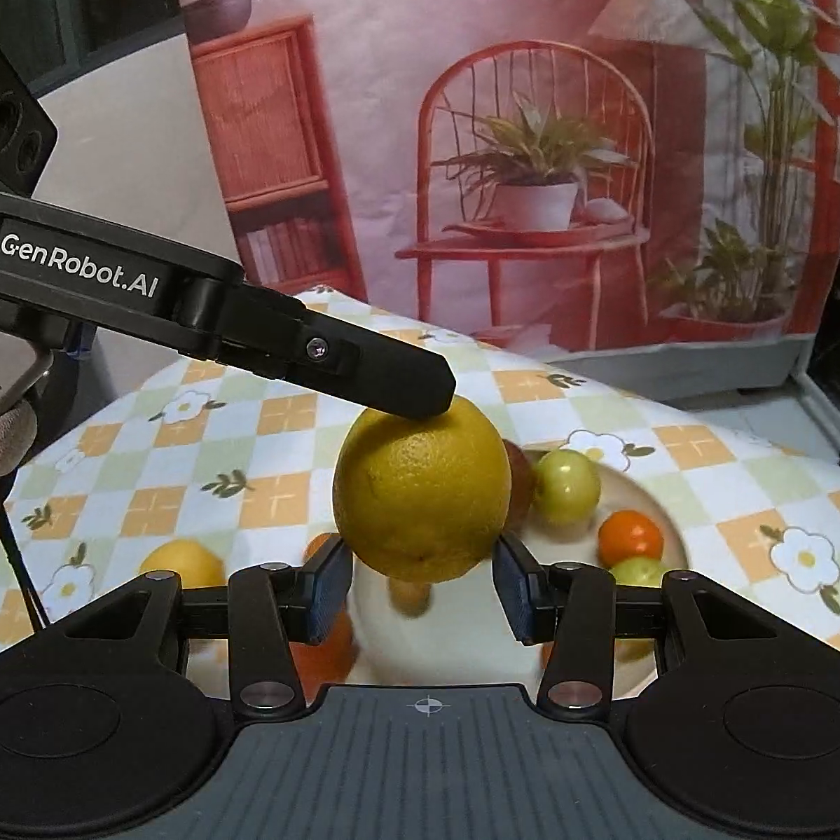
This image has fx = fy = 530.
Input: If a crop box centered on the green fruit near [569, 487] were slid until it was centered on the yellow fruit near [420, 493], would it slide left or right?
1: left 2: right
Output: 1
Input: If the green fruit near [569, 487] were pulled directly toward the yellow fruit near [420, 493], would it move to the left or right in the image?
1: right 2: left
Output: 2
